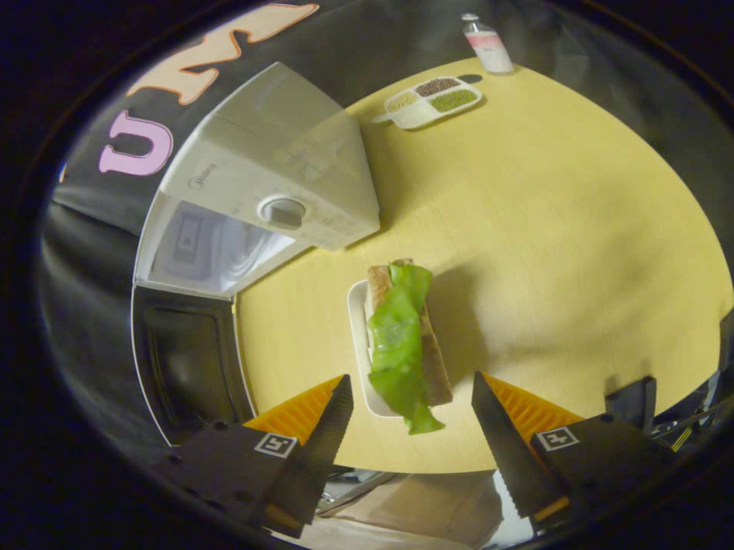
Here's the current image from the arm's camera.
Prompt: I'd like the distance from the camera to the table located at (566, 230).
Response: 18.1 cm.

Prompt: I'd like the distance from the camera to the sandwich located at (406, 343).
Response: 13.7 cm.

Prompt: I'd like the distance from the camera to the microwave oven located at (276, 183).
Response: 18.6 cm.

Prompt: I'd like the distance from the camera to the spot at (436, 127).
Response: 29.6 cm.

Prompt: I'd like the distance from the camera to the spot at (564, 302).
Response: 17.3 cm.

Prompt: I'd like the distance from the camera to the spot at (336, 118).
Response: 29.6 cm.

